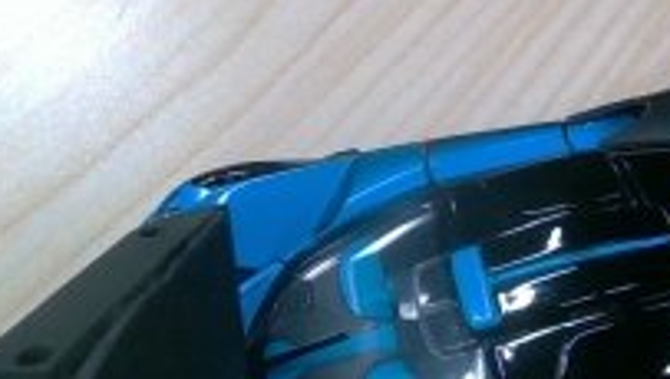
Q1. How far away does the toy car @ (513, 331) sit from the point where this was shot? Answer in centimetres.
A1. 9.0cm

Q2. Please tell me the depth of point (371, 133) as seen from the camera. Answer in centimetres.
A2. 15.0cm

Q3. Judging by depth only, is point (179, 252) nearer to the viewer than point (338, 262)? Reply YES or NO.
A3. YES

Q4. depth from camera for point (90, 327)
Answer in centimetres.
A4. 7.0cm

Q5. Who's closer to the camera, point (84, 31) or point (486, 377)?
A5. point (486, 377)

